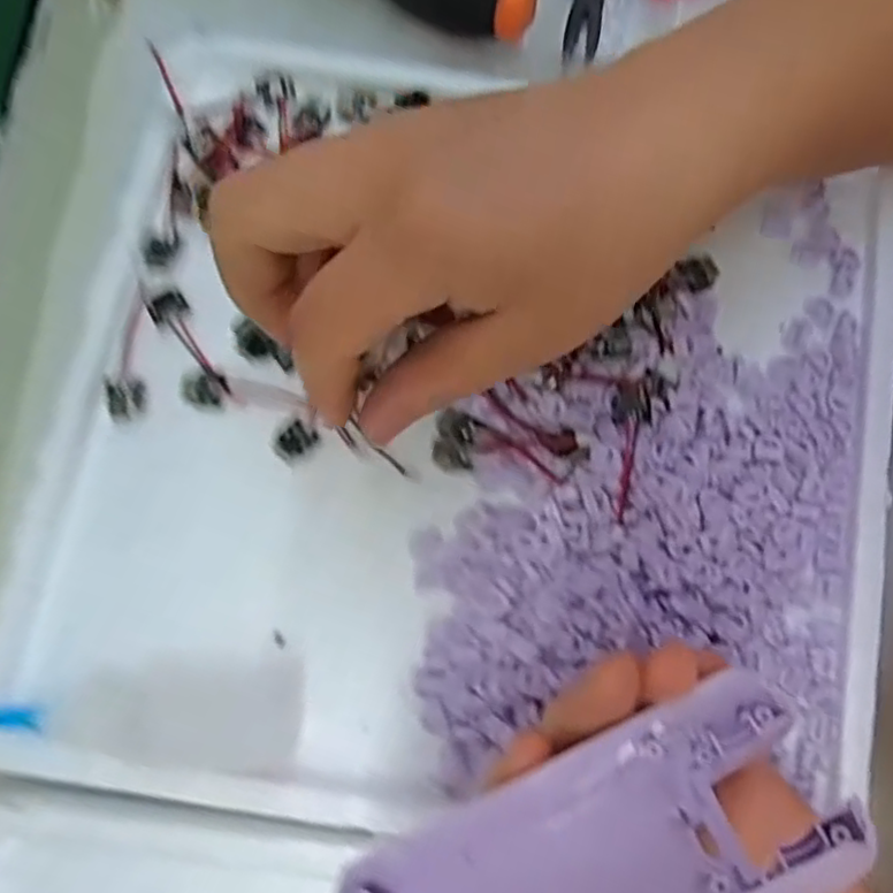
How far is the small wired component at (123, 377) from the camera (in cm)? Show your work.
Opposite edges: (138, 287), (141, 414)
Physical size ~ 4.3 cm
Size in pixels = sqrt((141 - 138)**2 + (414 - 287)**2) = 127 px
Focal length ~ 740 px
Depth = focal length * physical size / size in pixels = 740 * 4.3 / 127 = 25.1 cm
